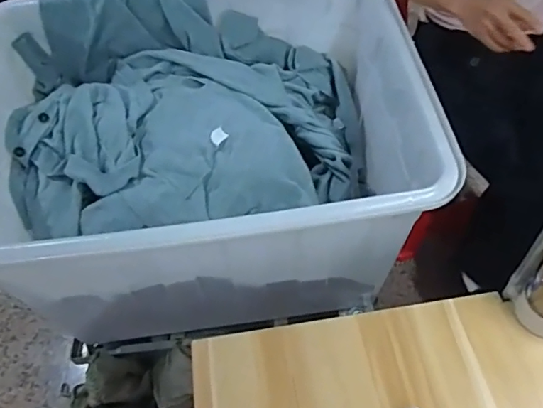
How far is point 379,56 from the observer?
48.08 inches

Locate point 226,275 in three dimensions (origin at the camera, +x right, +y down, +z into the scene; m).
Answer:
(-0.094, 0.150, 1.077)

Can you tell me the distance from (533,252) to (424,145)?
14.21 inches

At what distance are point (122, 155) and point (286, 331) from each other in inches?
22.42

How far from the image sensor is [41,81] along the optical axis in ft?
4.379

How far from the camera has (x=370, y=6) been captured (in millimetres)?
1245

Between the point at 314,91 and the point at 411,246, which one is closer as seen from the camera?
the point at 314,91

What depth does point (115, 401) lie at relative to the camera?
1.265 meters

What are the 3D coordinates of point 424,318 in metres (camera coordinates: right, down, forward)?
(0.234, 0.175, 0.777)

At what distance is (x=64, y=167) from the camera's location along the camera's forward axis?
1.162 m

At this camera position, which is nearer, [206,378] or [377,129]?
[206,378]

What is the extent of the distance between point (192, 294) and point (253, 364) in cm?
38.8

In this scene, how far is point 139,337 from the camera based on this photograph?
1.381 meters

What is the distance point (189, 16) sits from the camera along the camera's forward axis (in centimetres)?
128.0

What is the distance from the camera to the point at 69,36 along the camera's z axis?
1.293m

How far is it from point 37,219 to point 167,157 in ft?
1.120

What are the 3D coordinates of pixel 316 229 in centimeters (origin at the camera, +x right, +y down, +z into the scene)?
(8.5, 4.8, 96.2)

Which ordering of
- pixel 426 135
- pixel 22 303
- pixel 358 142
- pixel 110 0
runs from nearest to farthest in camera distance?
pixel 426 135, pixel 110 0, pixel 358 142, pixel 22 303

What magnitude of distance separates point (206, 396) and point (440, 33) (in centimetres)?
100.8

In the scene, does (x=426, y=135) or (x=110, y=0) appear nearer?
(x=426, y=135)

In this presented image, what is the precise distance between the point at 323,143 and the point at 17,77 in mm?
784

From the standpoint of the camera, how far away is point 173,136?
3.778ft

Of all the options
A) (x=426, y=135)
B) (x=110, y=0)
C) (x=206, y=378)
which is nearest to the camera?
(x=206, y=378)
